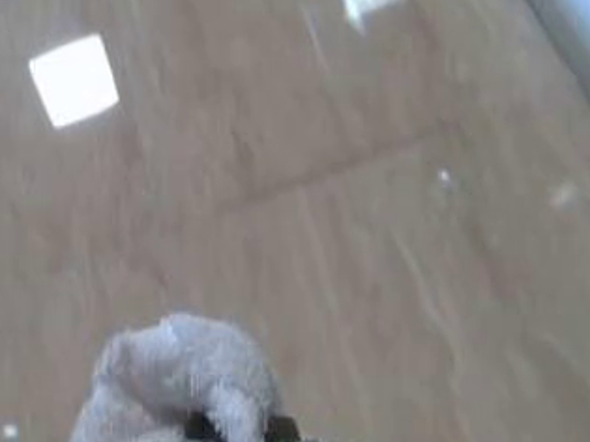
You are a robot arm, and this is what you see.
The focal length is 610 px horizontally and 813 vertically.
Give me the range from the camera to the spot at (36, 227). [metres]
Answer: Roughly 0.322 m from the viewpoint.
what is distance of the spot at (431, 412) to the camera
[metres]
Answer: It's roughly 0.279 m from the lens.
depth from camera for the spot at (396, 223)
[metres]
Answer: I'd say 0.319 m.
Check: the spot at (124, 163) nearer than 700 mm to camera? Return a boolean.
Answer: true
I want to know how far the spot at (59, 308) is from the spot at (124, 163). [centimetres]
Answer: Straight line: 7.3 cm.
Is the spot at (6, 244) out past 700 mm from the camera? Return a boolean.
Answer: false
